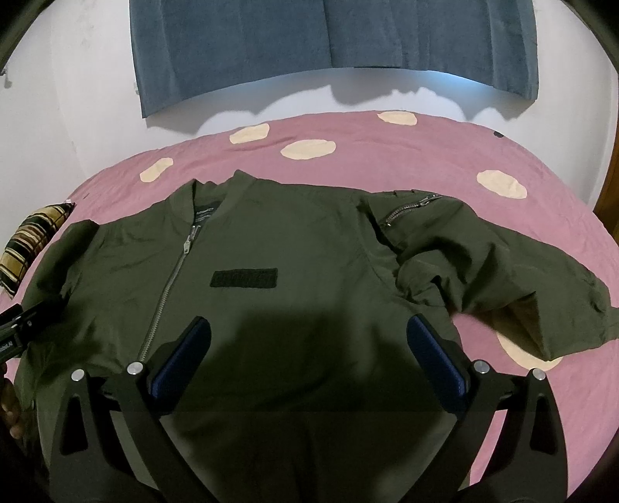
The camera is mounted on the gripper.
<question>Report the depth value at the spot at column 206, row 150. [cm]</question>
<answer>Around 49.3 centimetres</answer>
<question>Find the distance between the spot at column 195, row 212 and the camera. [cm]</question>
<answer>Around 31.2 centimetres</answer>
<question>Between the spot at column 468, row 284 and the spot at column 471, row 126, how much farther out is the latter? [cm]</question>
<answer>Around 34.9 centimetres</answer>
